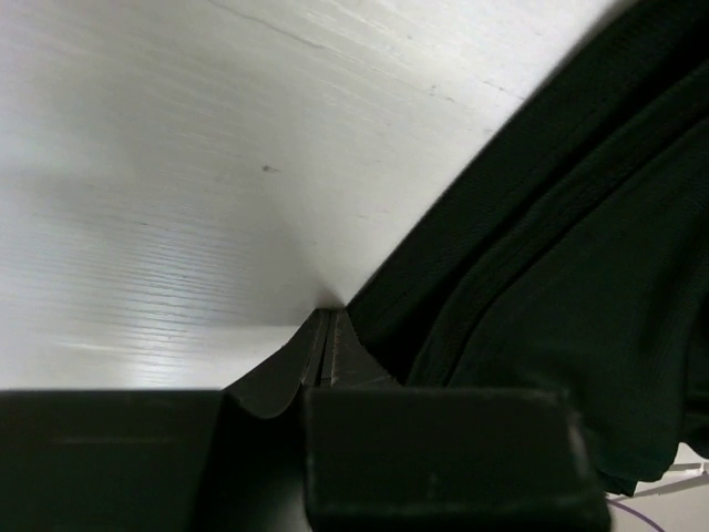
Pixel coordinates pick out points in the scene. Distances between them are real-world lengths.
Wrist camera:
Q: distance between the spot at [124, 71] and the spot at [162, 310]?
Estimated: 7.5 centimetres.

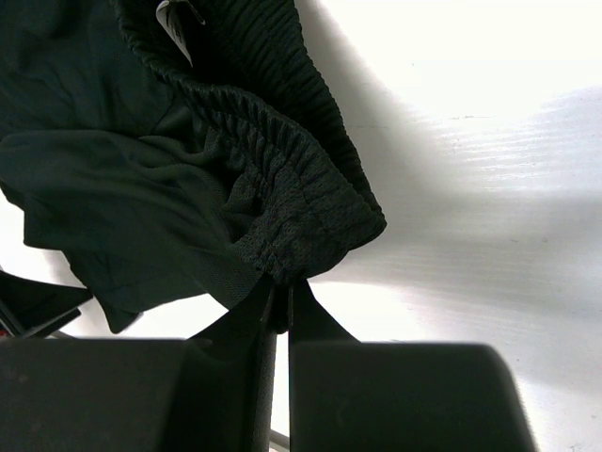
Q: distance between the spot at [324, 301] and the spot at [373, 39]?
Estimated: 16.0 centimetres.

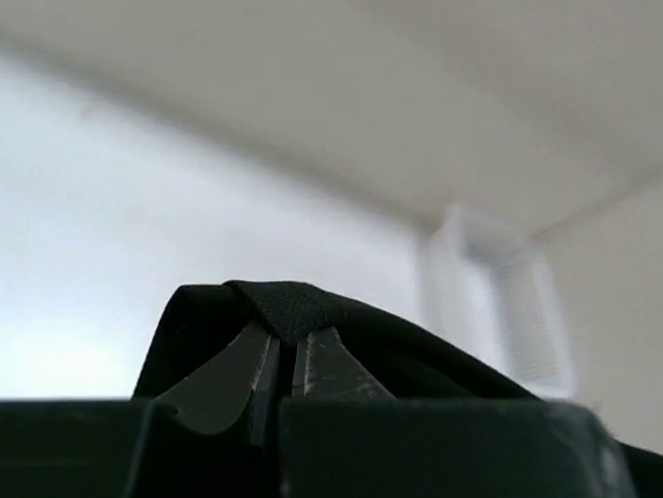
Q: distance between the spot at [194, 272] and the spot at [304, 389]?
Estimated: 65.5 centimetres.

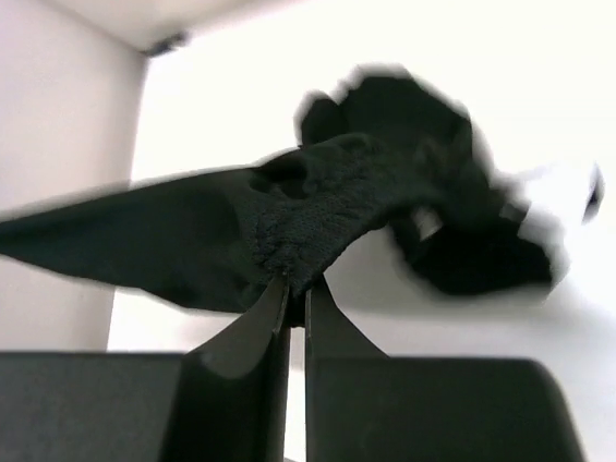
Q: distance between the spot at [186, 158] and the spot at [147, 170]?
Estimated: 11.8 centimetres.

